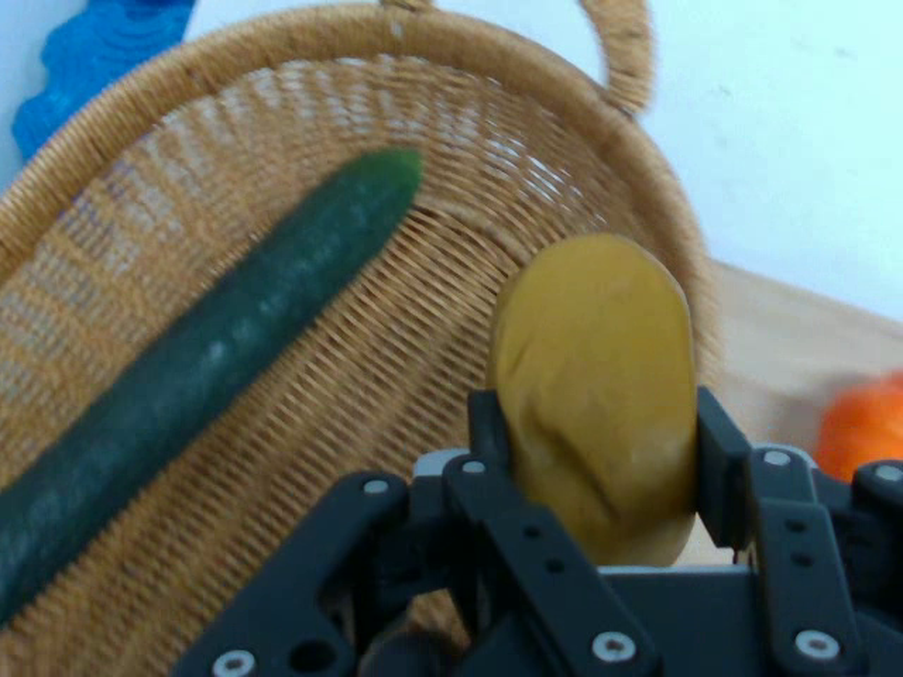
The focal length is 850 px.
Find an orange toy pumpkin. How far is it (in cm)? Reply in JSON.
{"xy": [861, 433], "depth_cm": 28.1}
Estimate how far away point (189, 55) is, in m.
0.333
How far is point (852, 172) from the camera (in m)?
0.370
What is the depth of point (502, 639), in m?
0.104
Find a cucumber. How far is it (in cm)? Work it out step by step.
Location: (184, 381)
Endpoints: (158, 338), (226, 408)
Apparent size = √((226 - 158)² + (408 - 338)²) = 98 px
Actual size ≈ 3.6 cm
Depth = focal length × actual size / apparent size = 850 × 3.6 / 98 = 31.2 cm
